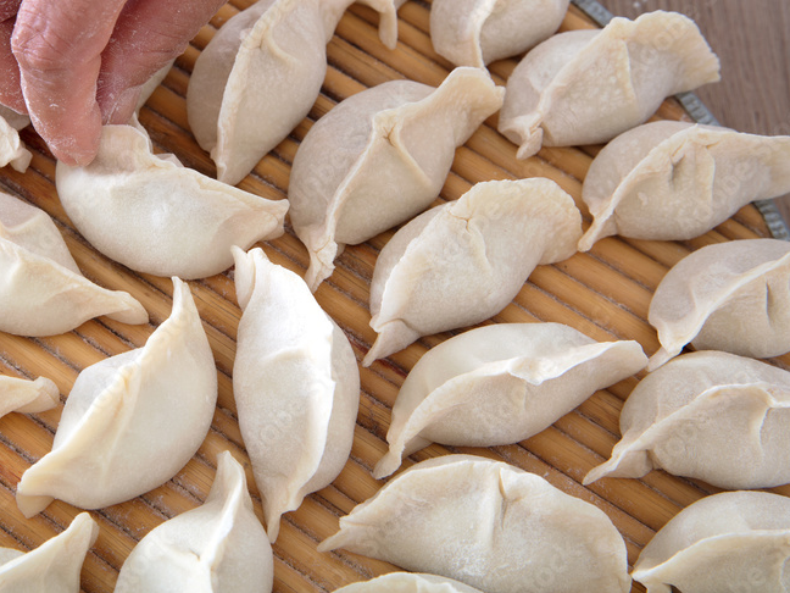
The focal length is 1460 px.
the raw dumpling at 290,386 depth from viewpoint = 0.373 m
